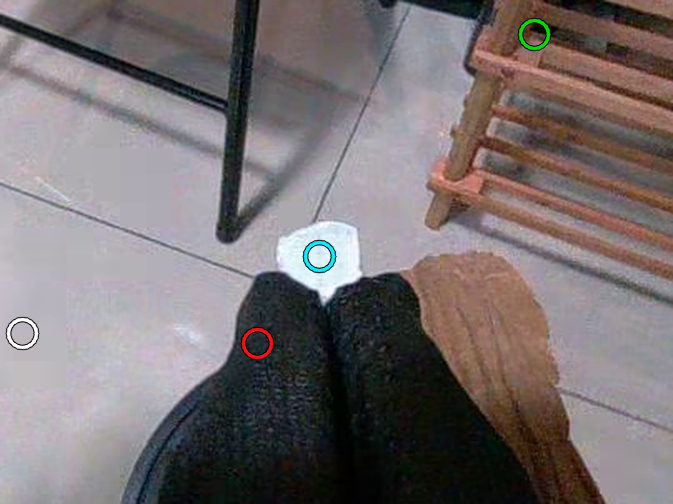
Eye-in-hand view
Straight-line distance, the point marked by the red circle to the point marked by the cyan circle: five centimetres.
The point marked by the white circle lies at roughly sixty-nine centimetres from the camera.
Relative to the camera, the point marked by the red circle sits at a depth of eight centimetres.
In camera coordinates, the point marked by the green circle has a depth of fifty-four centimetres.
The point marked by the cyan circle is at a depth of twelve centimetres.
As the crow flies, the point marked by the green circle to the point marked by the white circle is fifty-eight centimetres.
